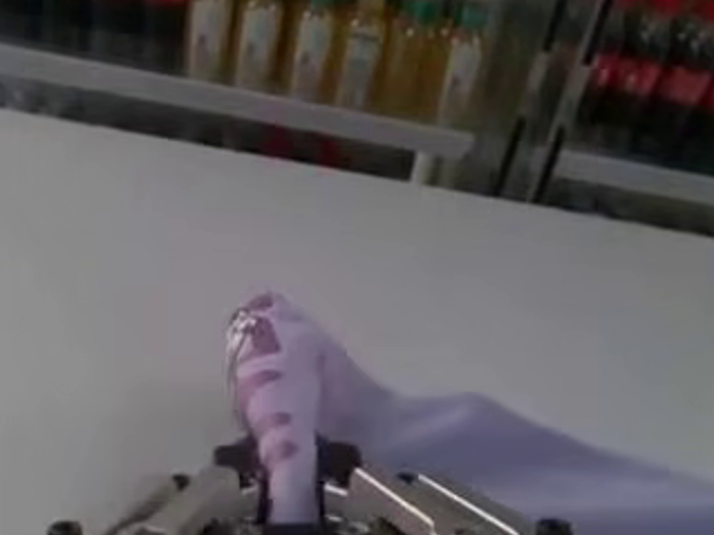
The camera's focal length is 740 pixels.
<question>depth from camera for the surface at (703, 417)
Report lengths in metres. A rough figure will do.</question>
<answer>0.37 metres</answer>
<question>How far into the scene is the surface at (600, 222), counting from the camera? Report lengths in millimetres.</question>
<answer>596 millimetres</answer>
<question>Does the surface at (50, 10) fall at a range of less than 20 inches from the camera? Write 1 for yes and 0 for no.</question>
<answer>0</answer>
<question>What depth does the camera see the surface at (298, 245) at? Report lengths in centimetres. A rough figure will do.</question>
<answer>42 centimetres</answer>
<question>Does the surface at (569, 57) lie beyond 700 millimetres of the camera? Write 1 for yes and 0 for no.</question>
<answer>1</answer>
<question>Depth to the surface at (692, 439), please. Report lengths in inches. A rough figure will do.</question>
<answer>14 inches</answer>
